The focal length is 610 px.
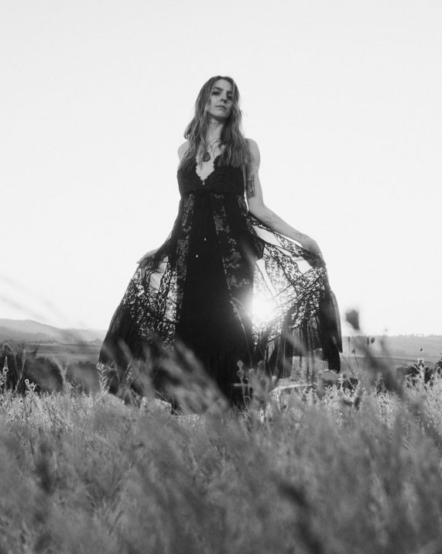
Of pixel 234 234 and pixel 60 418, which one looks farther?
pixel 234 234

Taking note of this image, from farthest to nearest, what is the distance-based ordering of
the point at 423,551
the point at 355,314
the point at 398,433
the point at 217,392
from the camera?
the point at 217,392, the point at 398,433, the point at 355,314, the point at 423,551

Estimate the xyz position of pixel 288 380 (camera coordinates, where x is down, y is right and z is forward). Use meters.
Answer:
(0.72, 0.47, 4.25)

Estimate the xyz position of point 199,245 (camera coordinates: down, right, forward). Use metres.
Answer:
(-0.24, -0.17, 4.68)

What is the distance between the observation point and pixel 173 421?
292 centimetres

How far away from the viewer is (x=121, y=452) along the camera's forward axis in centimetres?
212

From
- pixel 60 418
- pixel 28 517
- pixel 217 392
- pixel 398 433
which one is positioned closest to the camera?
pixel 398 433

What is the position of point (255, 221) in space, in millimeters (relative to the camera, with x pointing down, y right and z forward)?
(-442, 276, 4826)

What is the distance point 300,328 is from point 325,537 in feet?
10.5

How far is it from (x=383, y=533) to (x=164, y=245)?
144 inches

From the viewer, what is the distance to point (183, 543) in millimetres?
780

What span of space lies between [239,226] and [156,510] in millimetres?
3362

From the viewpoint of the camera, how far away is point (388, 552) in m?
0.95

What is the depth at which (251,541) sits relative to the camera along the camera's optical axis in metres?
1.23

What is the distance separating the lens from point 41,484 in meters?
1.20

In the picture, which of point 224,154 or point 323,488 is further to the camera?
point 224,154

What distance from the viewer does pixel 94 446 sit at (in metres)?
2.68

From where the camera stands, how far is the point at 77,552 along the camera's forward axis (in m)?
1.27

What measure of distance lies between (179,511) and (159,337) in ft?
9.63

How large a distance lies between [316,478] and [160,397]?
10.0 ft

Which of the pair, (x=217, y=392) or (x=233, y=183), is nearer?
(x=217, y=392)

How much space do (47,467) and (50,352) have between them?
0.60 meters

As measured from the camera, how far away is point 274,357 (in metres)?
4.39
